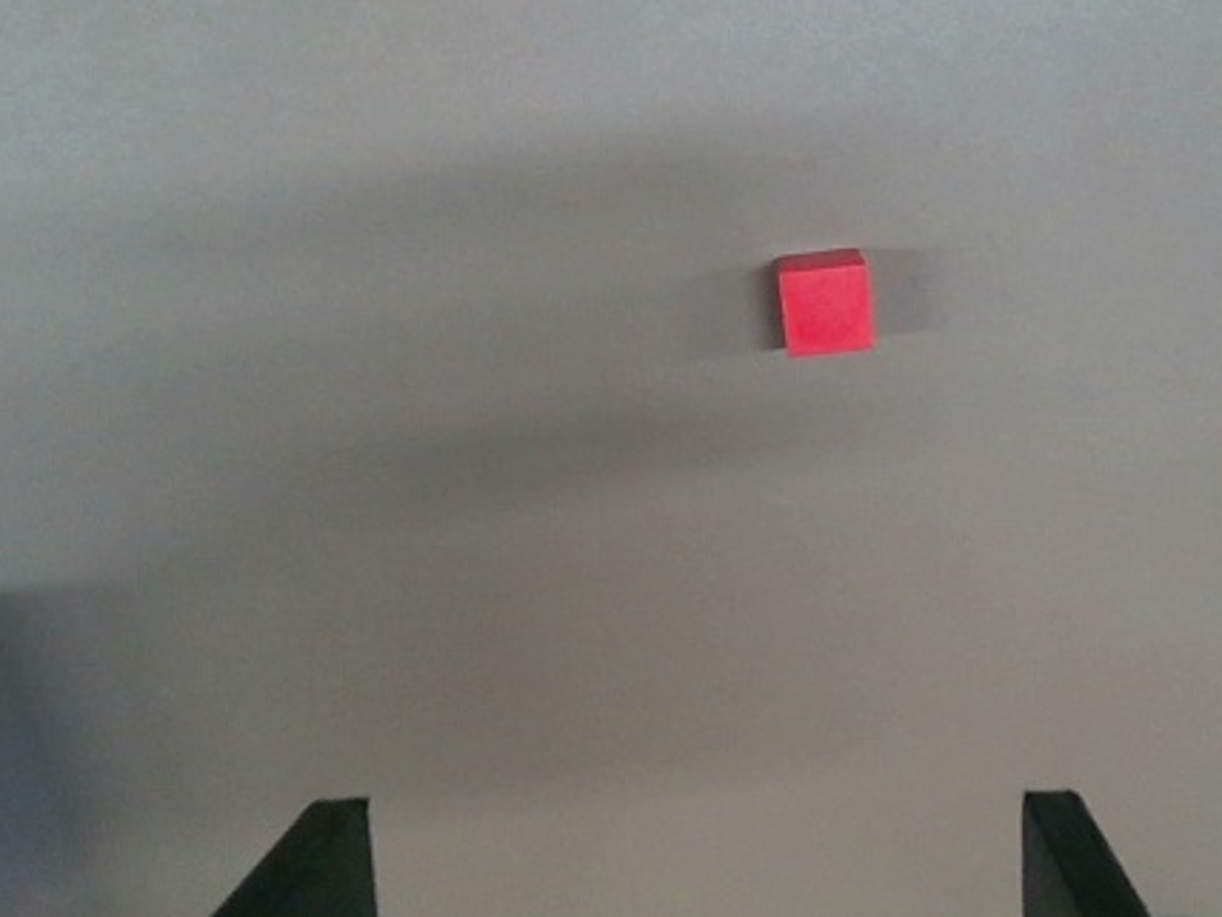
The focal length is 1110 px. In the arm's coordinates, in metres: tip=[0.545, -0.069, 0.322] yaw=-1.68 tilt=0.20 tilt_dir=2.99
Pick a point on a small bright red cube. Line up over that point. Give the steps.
Small bright red cube: pixel (826, 292)
Spot straight below the gripper: (745, 317)
Offset right in the image ≈ 0.033 m
Offset up in the image ≈ 0.018 m
Image right, in the arm's axes = (cos(yaw), sin(yaw)) = (cos(-1.68), sin(-1.68)) = (-0.109, -0.994)
Image up, in the arm's axes = (-sin(yaw), cos(yaw)) = (0.994, -0.109)
Move = offset right × image right + offset up × image up = 0.033 × (-0.109, -0.994) + 0.018 × (0.994, -0.109) = (0.014, -0.035) m
Target = tip + move = (0.545, -0.069) + (0.014, -0.035) = (0.559, -0.104) m
Length of the move = √(0.014² + (-0.035)²) = 0.038 m
Lined up before the move (within 0.02 m)? 0.038 ≥ 0.02, so no
